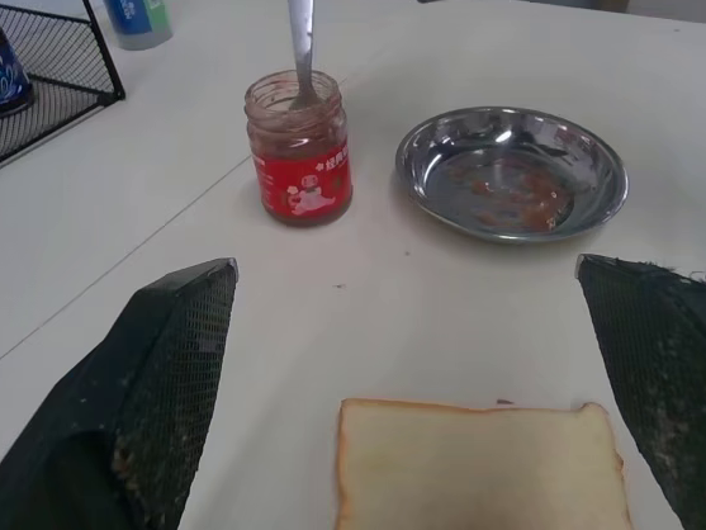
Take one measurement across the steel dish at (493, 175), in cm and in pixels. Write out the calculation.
Physical size: about 13.6 cm
Opposite edges: (399, 175), (626, 175)
Size in pixels = 626 - 399 = 227 px
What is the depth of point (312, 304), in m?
0.265
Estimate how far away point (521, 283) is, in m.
0.270
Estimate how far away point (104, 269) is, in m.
0.290
